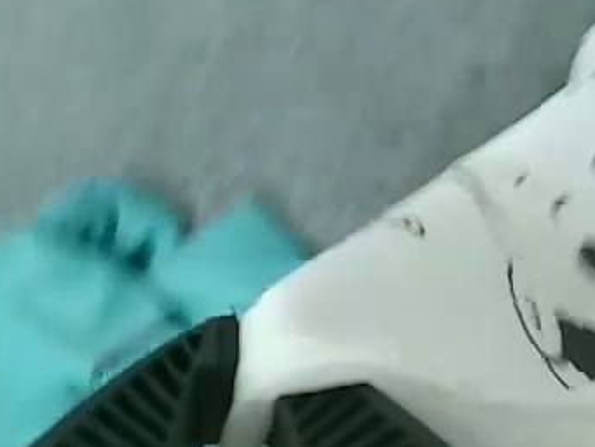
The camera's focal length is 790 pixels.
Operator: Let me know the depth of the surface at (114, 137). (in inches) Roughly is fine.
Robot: 13 inches
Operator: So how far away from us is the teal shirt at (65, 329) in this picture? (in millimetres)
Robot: 278 millimetres
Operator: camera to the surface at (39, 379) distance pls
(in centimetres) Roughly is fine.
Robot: 28 centimetres
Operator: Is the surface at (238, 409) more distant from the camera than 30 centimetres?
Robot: No
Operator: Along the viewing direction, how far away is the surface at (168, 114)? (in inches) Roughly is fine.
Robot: 13 inches
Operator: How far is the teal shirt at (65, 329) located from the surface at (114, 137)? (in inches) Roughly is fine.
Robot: 4 inches
